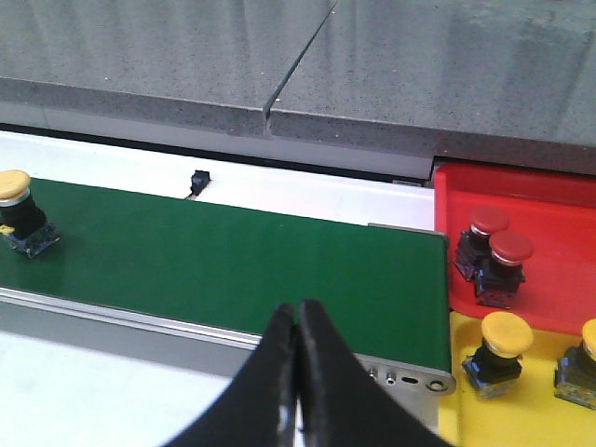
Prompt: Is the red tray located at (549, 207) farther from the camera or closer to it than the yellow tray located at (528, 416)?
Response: farther

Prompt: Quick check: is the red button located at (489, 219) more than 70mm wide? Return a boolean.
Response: False

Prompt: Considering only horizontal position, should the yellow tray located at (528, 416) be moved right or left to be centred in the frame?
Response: left

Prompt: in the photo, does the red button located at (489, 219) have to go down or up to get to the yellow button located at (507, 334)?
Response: down

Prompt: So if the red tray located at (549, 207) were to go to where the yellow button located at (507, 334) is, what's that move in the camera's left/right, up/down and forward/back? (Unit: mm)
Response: left: 160 / down: 99 / back: 233

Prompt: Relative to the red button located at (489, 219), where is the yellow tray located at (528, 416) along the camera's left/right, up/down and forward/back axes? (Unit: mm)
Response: right: 1 / down: 160 / back: 73

